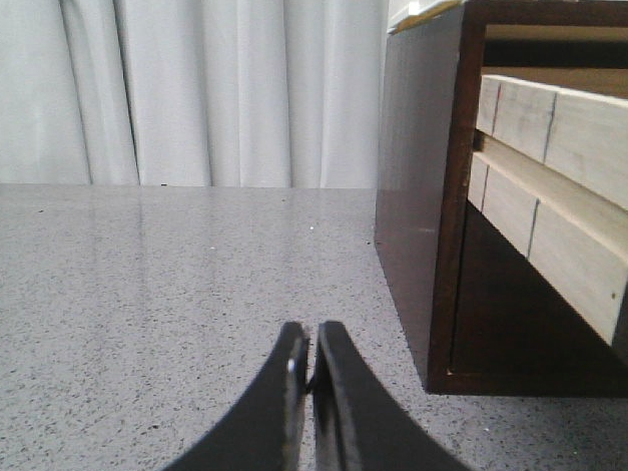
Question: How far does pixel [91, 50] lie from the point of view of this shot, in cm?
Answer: Pixel [91, 50] sits about 66.7 centimeters away.

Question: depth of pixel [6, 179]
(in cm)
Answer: Estimated at 73.4 centimeters.

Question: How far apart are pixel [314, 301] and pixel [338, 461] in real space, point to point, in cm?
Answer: Around 32.4 centimeters.

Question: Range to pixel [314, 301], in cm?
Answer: Looks like 39.9 centimeters.

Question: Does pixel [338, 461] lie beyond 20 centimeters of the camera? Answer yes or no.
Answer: No

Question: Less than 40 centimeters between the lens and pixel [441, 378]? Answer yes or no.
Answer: Yes

